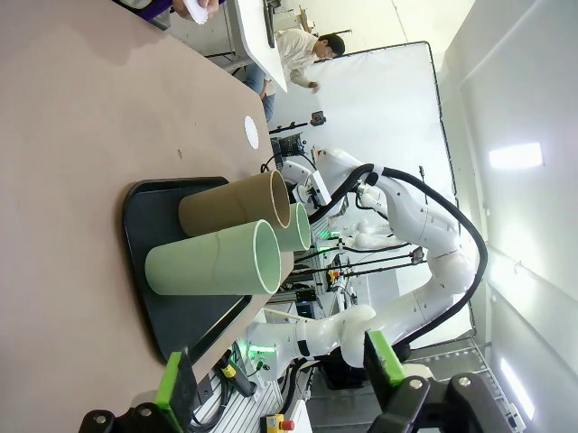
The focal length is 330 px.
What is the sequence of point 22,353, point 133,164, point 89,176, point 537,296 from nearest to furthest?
point 22,353 → point 89,176 → point 133,164 → point 537,296

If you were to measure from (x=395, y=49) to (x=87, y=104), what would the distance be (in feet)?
10.870

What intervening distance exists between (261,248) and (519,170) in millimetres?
3274

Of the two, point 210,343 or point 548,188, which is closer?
point 210,343

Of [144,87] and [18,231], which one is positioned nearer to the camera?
[18,231]

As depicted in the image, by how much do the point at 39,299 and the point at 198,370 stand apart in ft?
0.906

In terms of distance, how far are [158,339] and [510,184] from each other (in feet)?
11.732

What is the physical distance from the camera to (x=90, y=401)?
25.4 centimetres

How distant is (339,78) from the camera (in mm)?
3018

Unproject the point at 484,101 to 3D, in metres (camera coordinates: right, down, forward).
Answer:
(2.242, -1.362, 3.001)

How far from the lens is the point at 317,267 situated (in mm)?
2248

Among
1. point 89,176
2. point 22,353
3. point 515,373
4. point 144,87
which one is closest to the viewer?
point 22,353

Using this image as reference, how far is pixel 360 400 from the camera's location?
336.2cm

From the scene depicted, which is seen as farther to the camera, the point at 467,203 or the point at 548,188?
the point at 467,203

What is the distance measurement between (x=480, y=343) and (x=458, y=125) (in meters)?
2.892

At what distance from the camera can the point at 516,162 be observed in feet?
8.713

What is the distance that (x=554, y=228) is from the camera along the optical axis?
7.098ft

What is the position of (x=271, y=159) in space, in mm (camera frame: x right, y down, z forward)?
(-38, -204, 1023)

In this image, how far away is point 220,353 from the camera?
0.521 meters

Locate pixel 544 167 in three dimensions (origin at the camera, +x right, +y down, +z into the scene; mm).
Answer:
(2294, -495, 2205)

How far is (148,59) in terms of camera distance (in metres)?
0.441

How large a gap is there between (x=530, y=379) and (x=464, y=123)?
3080 millimetres

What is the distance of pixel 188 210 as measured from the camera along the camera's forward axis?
471 millimetres
